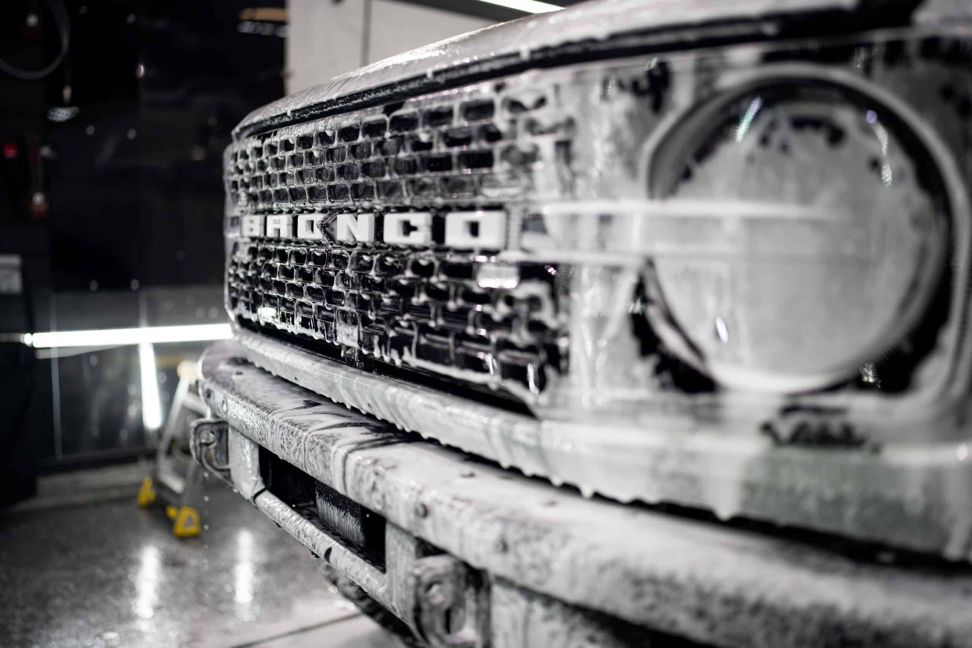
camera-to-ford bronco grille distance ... 1.2 metres
